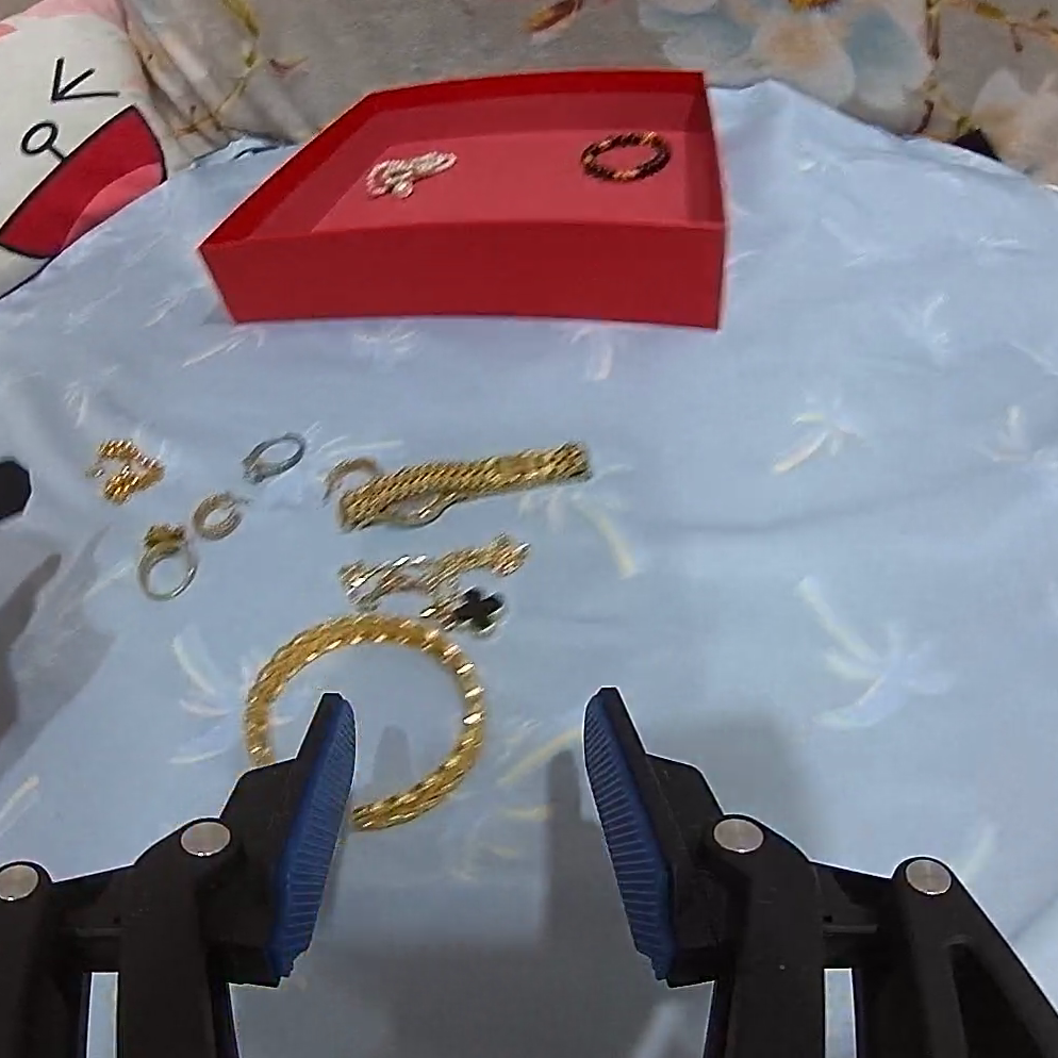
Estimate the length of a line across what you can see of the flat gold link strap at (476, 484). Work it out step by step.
Physical size: about 8.0 cm
Edges: (339, 509), (588, 465)
Size in the image = sqrt((588 - 339)^2 + (509 - 465)^2) = 253 px
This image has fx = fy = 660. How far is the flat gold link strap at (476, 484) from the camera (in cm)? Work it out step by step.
Depth = focal length * physical size / size in the image = 660 * 8.0 / 253 = 20.9 cm
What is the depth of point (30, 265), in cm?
46.8
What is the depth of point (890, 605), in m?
0.155
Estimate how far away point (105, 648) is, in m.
0.184
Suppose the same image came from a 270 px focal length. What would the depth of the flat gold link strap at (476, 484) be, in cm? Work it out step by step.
Depth = focal length * physical size / size in the image = 270 * 8.0 / 253 = 8.5 cm
